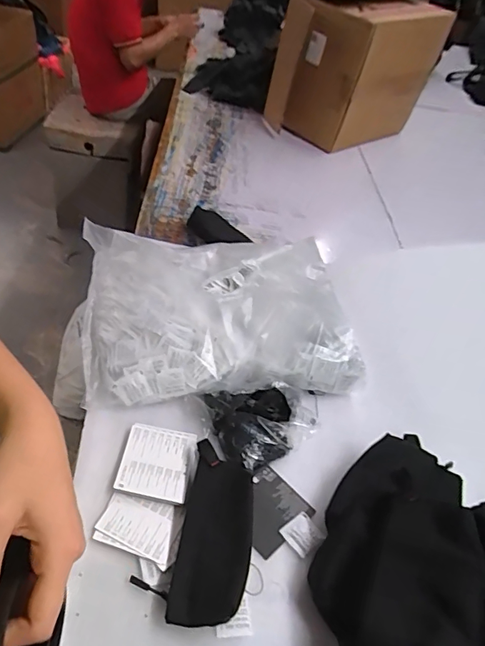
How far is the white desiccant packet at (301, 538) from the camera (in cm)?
58.3
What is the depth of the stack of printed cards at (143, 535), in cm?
56.3
